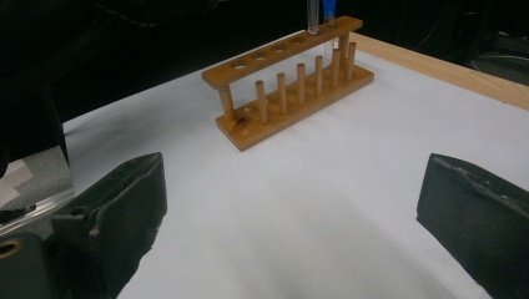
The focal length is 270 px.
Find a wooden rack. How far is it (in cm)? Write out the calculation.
Position in the image: (250, 122)
Edges: (223, 110), (353, 56)
Apparent size = sqrt((353 - 223)**2 + (110 - 56)**2) = 141 px
Actual size ~ 19.5 cm
Distance from the camera = focal length * actual size / apparent size = 270 * 19.5 / 141 = 37.3 cm
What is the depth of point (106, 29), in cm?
29.4
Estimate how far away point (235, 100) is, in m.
0.424
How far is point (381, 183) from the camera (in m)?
0.277
